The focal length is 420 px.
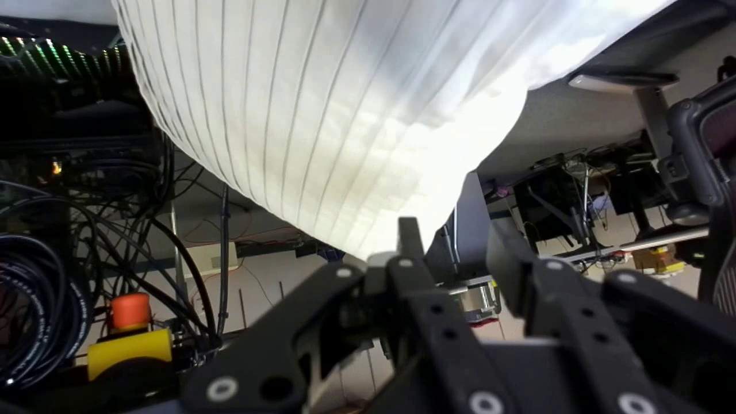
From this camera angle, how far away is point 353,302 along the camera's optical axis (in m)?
0.100

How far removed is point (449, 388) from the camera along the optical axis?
7.1 cm

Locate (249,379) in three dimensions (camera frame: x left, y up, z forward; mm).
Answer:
(24, -34, 83)

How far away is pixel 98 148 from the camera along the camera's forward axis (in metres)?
0.995

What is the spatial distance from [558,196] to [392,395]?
147.60 inches

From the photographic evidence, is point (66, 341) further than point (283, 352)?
Yes

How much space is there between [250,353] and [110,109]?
3.572 feet

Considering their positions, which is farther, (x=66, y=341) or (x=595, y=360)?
(x=66, y=341)

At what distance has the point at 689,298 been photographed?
11.9 centimetres

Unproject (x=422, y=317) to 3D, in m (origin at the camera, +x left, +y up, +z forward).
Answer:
(-0.012, -0.025, 0.095)

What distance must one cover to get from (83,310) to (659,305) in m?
0.545

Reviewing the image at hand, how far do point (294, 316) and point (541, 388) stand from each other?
0.060 m

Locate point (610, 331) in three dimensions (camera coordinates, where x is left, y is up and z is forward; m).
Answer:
(-0.052, -0.027, 0.092)

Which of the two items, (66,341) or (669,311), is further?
(66,341)

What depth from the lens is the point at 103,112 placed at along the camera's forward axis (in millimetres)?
969

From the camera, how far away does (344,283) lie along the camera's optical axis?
0.118 metres

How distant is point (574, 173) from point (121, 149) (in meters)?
3.248

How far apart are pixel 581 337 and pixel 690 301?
1.95 inches

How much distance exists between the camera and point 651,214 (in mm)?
3372

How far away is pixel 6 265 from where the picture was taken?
43.0cm

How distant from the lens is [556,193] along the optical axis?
350.1 cm
